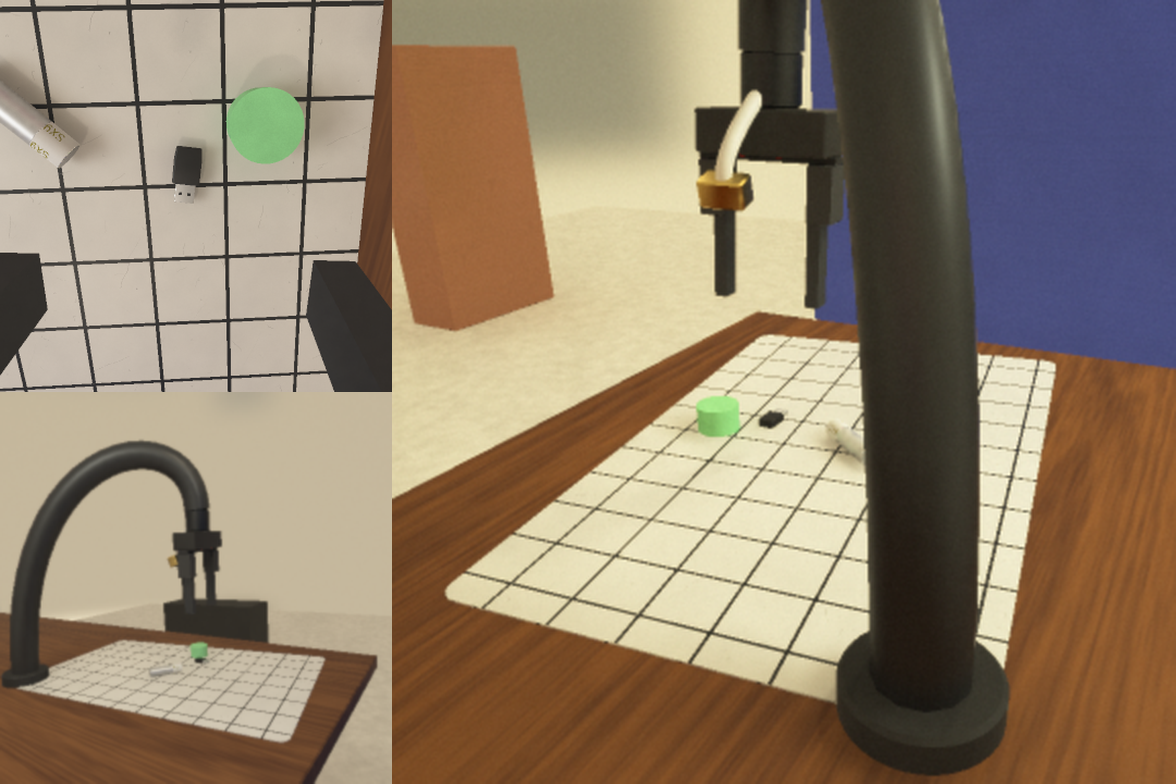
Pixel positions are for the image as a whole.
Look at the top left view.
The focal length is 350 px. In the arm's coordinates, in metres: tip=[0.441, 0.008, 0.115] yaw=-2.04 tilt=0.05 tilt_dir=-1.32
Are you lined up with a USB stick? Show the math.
USB stick: at (186, 172)
Where the gripper would land: (190, 184)
Error right in the picture ≈ -0.001 m
Error up in the picture ≈ 0.007 m
Picture right, in the arm's axes = (cos(yaw), sin(yaw)) = (cos(-2.04), sin(-2.04)) = (-0.452, -0.892)
Picture up, in the arm's axes = (-sin(yaw), cos(yaw)) = (0.892, -0.452)
Move = error right * picture right + error up * picture up = -0.001 * (-0.452, -0.892) + 0.007 * (0.892, -0.452) = (0.007, -0.002) m
Target = tip + move = (0.441, 0.008) + (0.007, -0.002) = (0.448, 0.006) m
Length of the move = sqrt(0.007^2 + (-0.002)^2) = 0.007 m
Lined up (within 0.02 m)? 0.007 < 0.02, so yes
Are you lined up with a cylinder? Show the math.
Cylinder: at (265, 124)
Where the gripper would land: (190, 184)
Error right in the picture ≈ 0.040 m
Error up in the picture ≈ 0.038 m
Picture right, in the arm's axes = (cos(yaw), sin(yaw)) = (cos(-2.04), sin(-2.04)) = (-0.452, -0.892)
Picture up, in the arm's axes = (-sin(yaw), cos(yaw)) = (0.892, -0.452)
Move = error right * picture right + error up * picture up = 0.040 * (-0.452, -0.892) + 0.038 * (0.892, -0.452) = (0.016, -0.053) m
Target = tip + move = (0.441, 0.008) + (0.016, -0.053) = (0.457, -0.045) m
Length of the move = sqrt(0.016^2 + (-0.053)^2) = 0.055 m
Lined up (within 0.02 m)? 0.055 >= 0.02, so no
